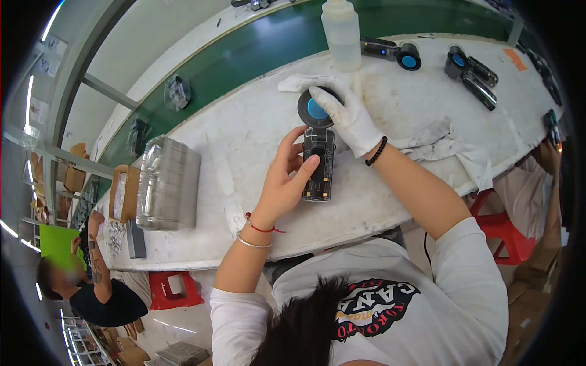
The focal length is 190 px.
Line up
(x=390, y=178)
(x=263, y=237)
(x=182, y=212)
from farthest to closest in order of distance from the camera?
(x=182, y=212) > (x=263, y=237) > (x=390, y=178)

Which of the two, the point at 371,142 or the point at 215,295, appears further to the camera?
the point at 215,295

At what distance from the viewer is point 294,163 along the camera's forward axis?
0.964ft

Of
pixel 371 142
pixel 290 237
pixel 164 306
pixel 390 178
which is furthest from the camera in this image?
pixel 164 306

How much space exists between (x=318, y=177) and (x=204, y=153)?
299 mm

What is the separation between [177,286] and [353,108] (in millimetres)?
1978

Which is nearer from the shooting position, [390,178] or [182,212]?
[390,178]

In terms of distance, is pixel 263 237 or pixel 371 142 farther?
pixel 263 237

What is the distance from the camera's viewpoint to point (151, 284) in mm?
863

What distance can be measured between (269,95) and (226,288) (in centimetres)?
41.5

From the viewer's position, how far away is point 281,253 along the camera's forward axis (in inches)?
12.64

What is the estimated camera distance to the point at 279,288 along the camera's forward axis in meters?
0.50

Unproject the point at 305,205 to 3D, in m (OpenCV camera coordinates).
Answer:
(0.030, 0.038, 0.323)

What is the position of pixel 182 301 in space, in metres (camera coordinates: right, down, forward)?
(-0.827, 0.924, 1.077)

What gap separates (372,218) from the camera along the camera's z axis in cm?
28.0

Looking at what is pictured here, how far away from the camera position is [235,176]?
1.247ft

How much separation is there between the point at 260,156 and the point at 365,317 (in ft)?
1.12

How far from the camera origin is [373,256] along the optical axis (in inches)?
16.02

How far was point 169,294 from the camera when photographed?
3.975 ft

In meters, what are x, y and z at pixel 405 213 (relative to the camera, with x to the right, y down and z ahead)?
(0.191, 0.050, 0.262)

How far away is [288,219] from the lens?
32.7 cm

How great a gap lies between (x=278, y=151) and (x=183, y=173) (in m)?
0.24

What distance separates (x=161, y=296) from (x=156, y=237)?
2.916 feet
